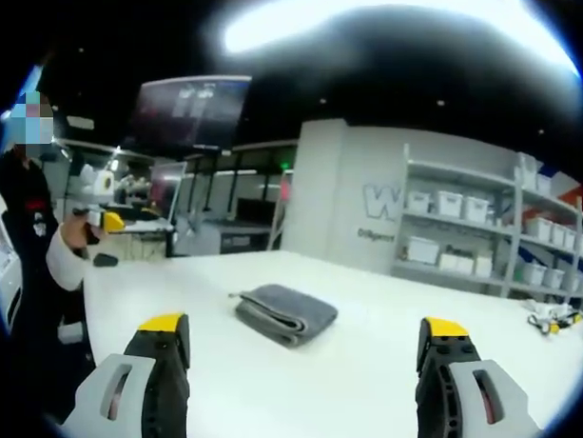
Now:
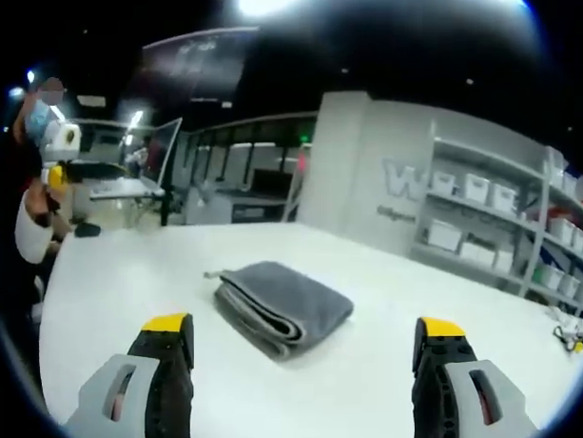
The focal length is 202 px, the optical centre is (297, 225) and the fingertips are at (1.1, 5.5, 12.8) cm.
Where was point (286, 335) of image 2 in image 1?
[294, 328]
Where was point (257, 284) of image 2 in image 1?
[268, 299]
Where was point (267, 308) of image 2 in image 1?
[279, 313]
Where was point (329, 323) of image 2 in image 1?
[322, 321]
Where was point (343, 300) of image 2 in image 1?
[329, 307]
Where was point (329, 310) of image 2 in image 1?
[320, 314]
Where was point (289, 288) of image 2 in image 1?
[291, 300]
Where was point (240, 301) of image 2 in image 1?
[258, 311]
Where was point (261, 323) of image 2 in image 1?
[275, 323]
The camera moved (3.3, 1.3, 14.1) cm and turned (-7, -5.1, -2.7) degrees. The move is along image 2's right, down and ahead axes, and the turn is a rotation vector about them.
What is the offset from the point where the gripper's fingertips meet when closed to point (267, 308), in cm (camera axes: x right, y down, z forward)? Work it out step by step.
Same point in image 1: (279, 313)
Lens distortion: small
With the camera's turn undone = (279, 313) rotated by (7, 5.1, 2.7) degrees = (294, 284)
Parallax in x = 294 - 267 = 27 px
Pixels from centre = 294 - 297 = -3 px
Depth = (focal length · move right - pixels from centre · move ahead) / parallax = (202 · 3.3 - (-3) · 14.1) / 27 = (666.6 - (-42.3)) / 27 = 708.9 / 27 = 26.3 cm
Right of the camera ≈ -4.2 cm
Down from the camera ≈ 11.6 cm
Offset = (right, down, depth) - fingertips = (-4.2, 11.6, 26.3) - (1.1, 5.5, 12.8) = (-5.3, 6.1, 13.5) cm
Between the fingers? no
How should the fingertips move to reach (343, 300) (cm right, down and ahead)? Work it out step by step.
Same point in image 1: (329, 307)
Lens distortion: too large to triangulate
Depth ≈ 34.7 cm
Right of the camera ≈ 8.5 cm
Down from the camera ≈ 13.8 cm
Offset = (right, down, depth) - fingertips = (8.5, 13.8, 34.7) - (1.1, 5.5, 12.8) = (7.4, 8.3, 21.9) cm
Between the fingers? no
